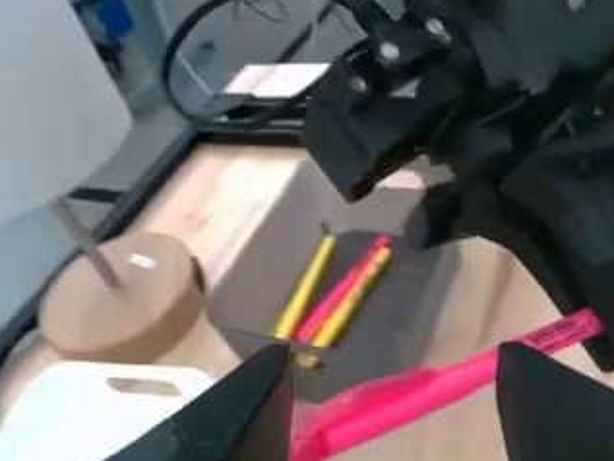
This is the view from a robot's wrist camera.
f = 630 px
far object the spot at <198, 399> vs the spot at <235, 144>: spot at <235, 144>
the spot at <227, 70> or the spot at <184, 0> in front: spot at <227, 70>
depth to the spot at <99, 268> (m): 0.543
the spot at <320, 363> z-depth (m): 0.419
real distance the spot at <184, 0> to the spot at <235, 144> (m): 3.091
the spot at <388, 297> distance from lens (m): 0.507
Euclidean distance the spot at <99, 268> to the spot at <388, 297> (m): 0.246
